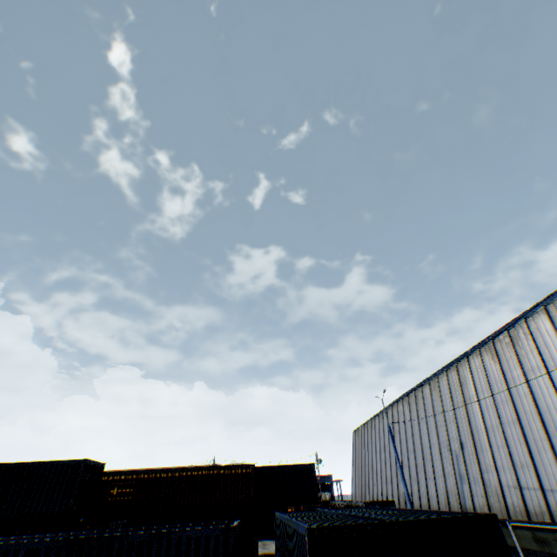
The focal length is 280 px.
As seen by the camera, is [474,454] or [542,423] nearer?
[542,423]

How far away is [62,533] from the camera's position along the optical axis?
10.5 m

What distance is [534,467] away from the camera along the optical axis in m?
14.7

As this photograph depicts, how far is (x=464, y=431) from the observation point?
20.4 metres

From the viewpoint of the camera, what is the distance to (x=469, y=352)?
23.5 metres

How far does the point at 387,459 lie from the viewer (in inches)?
1240

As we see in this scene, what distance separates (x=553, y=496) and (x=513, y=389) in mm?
5211

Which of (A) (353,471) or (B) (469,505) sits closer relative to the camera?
(B) (469,505)

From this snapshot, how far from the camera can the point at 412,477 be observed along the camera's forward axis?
25812mm

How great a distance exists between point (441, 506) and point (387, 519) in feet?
63.5

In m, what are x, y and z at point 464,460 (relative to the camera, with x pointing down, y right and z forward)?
(12.94, 13.19, 19.77)

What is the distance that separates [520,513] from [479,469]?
3.20 meters

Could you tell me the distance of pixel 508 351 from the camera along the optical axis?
701 inches

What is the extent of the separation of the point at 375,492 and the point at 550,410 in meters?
26.3

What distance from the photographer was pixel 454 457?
821 inches

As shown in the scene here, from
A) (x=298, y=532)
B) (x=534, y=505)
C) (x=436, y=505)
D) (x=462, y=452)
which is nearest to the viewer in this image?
(x=298, y=532)

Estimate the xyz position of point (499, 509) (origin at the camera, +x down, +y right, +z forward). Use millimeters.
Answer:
(13508, 12949, 16281)

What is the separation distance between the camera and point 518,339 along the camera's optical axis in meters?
17.2

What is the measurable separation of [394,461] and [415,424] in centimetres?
612

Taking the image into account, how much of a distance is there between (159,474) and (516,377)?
2644cm

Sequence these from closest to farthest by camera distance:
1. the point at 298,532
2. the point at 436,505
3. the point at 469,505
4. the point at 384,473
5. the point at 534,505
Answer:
the point at 298,532 → the point at 534,505 → the point at 469,505 → the point at 436,505 → the point at 384,473

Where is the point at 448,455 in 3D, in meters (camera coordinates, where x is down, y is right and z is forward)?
(13.70, 13.16, 21.55)
